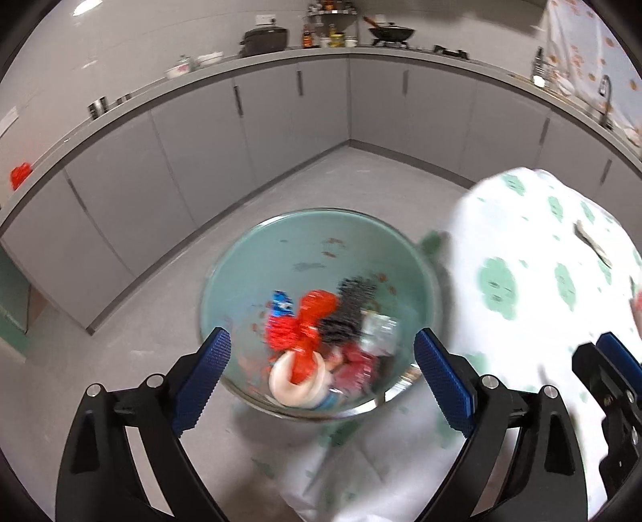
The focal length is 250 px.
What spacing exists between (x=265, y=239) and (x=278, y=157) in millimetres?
1145

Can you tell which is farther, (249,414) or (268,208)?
(268,208)

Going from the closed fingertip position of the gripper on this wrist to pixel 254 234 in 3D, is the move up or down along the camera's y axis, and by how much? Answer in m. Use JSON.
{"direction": "up", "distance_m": 0.069}

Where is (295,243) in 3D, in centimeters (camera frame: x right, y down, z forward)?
(-3.3, -2.7, 31.0)

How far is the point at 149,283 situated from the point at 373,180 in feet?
4.46

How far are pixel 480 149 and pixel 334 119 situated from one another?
0.93 metres

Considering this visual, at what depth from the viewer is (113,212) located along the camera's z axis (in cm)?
69.5

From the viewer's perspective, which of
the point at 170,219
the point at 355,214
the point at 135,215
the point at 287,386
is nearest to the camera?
the point at 287,386

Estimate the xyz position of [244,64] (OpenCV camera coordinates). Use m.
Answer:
(-0.337, -0.866, 0.772)

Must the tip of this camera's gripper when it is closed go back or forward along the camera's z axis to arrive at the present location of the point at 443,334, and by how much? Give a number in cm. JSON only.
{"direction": "forward", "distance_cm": 4.6}

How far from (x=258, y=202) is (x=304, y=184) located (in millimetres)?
298

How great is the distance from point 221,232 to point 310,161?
73.0 cm

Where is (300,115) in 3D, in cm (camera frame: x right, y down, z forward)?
(-12.0, -83.3, 119.8)

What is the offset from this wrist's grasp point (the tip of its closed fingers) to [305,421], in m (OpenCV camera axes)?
(-0.010, 0.070, 0.012)

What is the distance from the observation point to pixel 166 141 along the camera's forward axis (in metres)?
0.74

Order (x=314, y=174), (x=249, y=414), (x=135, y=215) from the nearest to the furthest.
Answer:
(x=249, y=414)
(x=135, y=215)
(x=314, y=174)

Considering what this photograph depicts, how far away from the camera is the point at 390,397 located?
0.489ft

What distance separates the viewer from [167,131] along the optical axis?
2.370 feet

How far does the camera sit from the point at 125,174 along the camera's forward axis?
67.3 cm

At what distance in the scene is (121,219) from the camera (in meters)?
0.74

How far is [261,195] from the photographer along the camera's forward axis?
1.33 meters

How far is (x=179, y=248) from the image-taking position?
3.520 feet

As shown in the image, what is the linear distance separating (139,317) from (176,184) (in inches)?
23.94

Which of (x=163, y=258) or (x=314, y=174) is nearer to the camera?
(x=163, y=258)

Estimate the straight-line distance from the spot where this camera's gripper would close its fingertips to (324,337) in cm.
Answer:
12.8

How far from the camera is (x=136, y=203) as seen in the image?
771 mm

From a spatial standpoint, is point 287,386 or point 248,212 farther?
point 248,212
